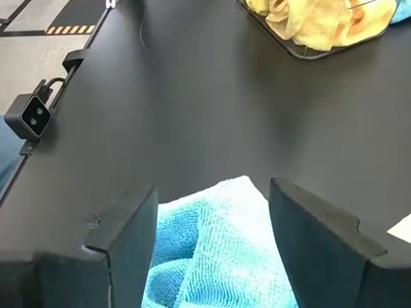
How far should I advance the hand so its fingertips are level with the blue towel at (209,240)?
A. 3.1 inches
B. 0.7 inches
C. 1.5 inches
C
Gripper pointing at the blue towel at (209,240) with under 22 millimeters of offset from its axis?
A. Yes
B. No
B
